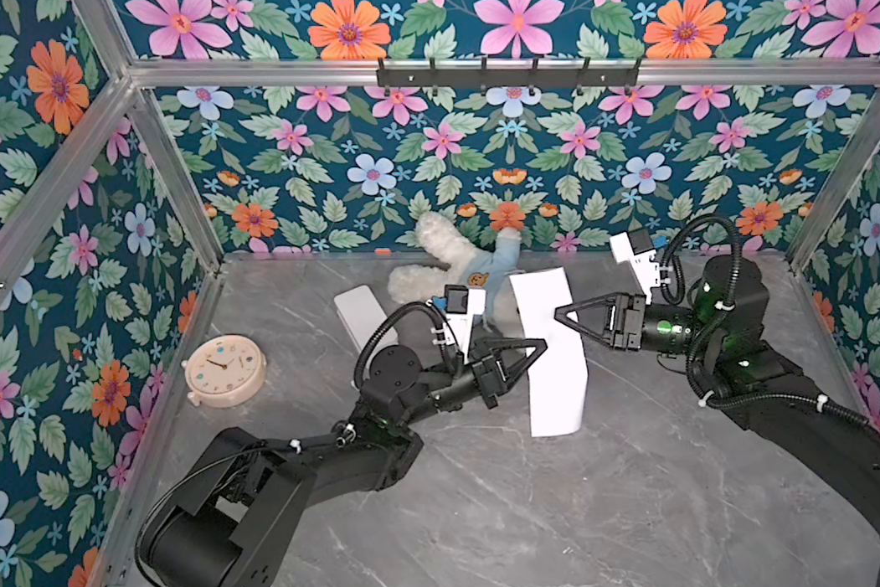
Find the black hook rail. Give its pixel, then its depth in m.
(433, 77), 0.935 m
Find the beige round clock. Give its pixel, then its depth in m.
(222, 370), 1.024 m
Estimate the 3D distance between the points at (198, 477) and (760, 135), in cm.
100.8
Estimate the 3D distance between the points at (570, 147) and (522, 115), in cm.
11.0
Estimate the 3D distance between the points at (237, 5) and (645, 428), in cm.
88.6
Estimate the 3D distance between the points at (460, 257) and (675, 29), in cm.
49.8
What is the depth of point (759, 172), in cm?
111.0
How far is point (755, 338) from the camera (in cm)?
65.8
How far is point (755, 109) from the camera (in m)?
1.021
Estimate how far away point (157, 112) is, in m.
1.013
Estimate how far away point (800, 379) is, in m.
0.615
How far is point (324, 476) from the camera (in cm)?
55.2
